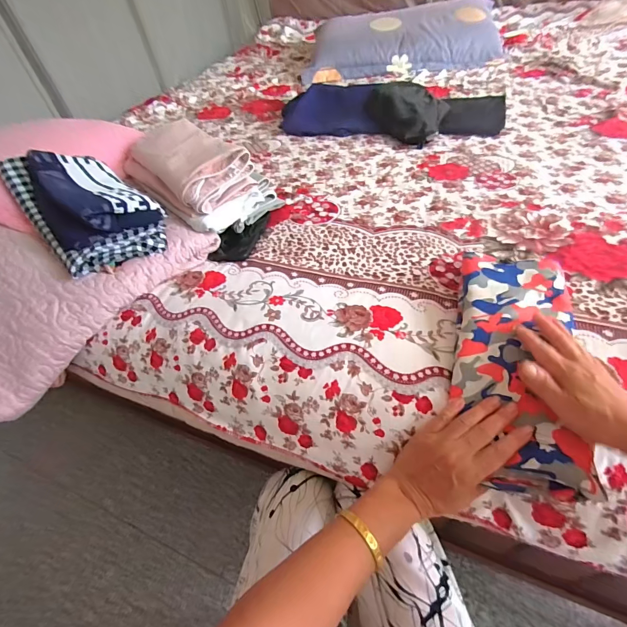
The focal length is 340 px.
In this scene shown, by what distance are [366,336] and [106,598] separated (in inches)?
30.76

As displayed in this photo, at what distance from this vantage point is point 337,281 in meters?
0.55

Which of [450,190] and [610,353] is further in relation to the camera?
[450,190]

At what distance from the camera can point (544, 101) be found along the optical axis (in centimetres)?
95.6

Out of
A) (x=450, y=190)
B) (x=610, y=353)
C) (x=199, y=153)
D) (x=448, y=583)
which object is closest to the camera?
(x=448, y=583)

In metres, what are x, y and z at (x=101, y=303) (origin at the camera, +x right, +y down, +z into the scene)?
(-0.325, -0.013, 0.522)

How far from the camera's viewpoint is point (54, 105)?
123.4 centimetres

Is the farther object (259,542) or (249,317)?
(249,317)

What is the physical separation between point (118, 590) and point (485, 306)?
2.922ft

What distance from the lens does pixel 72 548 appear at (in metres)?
0.75

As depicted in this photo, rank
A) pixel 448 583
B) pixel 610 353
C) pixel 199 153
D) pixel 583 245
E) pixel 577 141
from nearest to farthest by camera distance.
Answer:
1. pixel 448 583
2. pixel 610 353
3. pixel 583 245
4. pixel 199 153
5. pixel 577 141

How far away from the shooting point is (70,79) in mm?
1314

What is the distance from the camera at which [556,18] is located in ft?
4.26

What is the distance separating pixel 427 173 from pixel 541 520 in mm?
669

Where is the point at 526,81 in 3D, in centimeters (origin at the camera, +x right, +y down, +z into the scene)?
(63.6, -69.0, 106.2)

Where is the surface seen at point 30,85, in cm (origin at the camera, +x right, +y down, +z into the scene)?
(-92.5, -74.3, 114.8)

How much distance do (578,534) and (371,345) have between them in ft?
0.92

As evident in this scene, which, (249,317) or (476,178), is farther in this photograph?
(476,178)

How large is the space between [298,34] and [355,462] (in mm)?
1908

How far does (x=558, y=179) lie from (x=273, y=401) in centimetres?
71.7

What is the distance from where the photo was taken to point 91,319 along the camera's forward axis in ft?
1.70

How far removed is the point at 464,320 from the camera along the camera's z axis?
43.3cm

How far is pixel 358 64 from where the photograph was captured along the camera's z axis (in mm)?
1219
